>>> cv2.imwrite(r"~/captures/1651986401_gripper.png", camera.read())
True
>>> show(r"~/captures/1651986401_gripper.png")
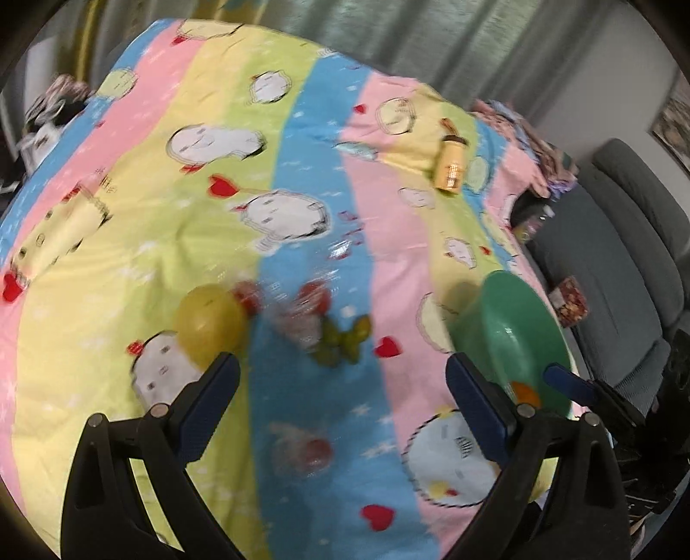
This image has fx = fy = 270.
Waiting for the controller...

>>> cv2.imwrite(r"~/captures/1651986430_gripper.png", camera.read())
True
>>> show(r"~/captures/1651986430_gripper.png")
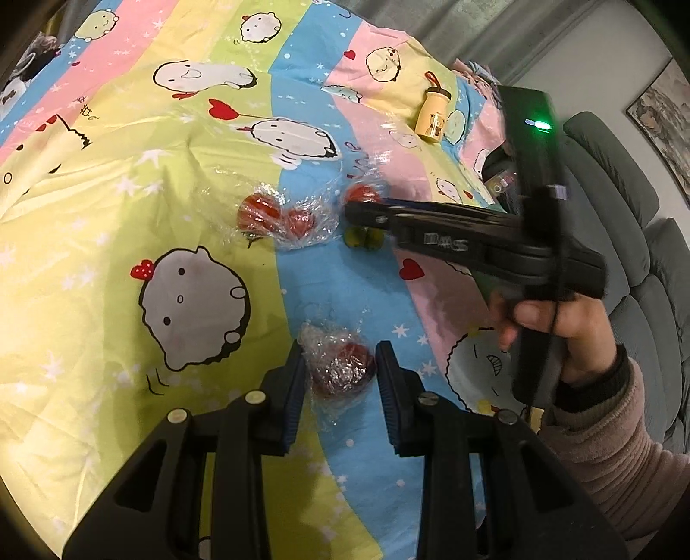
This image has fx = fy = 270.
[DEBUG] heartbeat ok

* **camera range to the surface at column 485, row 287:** 249 millimeters
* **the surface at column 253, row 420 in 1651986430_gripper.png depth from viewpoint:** 68 millimeters
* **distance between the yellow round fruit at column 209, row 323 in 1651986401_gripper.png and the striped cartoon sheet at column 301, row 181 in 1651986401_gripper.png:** 265 millimeters
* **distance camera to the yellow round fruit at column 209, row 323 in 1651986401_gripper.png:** 153 millimeters
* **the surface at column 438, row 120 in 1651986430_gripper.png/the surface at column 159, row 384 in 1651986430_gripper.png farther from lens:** The surface at column 438, row 120 in 1651986430_gripper.png
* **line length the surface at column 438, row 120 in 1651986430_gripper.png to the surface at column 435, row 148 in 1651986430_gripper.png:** 74 millimeters
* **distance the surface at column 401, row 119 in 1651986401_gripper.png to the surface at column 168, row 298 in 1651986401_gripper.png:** 549 millimeters
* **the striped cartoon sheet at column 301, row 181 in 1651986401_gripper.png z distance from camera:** 355 millimeters
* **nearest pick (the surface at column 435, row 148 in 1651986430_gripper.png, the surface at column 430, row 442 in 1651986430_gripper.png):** The surface at column 430, row 442 in 1651986430_gripper.png
